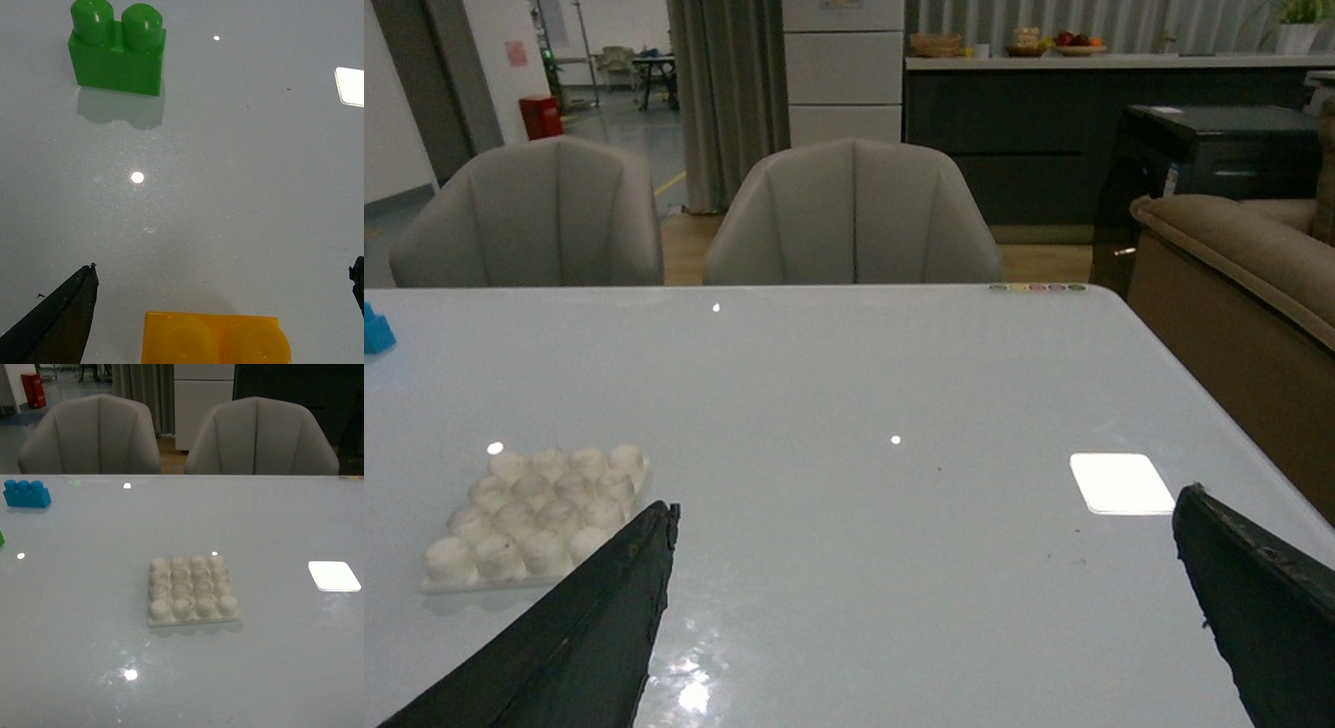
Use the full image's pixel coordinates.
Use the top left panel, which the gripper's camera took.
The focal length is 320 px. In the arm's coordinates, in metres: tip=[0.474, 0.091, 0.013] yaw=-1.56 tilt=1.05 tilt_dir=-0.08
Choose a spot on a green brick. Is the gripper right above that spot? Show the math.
Green brick: at (118, 49)
Going straight down, the gripper lands at: (177, 308)
Gap right in the picture ≈ -0.048 m
Gap up in the picture ≈ 0.152 m
Picture right, in the arm's axes = (cos(yaw), sin(yaw)) = (cos(-1.56), sin(-1.56)) = (0.011, -1.000)
Picture up, in the arm's axes = (-sin(yaw), cos(yaw)) = (1.000, 0.011)
Move = gap right × picture right + gap up × picture up = -0.048 × (0.011, -1.000) + 0.152 × (1.000, 0.011) = (0.151, 0.050) m
New position = tip + move = (0.474, 0.091) + (0.151, 0.050) = (0.625, 0.141) m
Length of the move = √(0.151² + 0.050²) = 0.159 m
Lined up (within 0.02 m)? 0.159 ≥ 0.02, so no
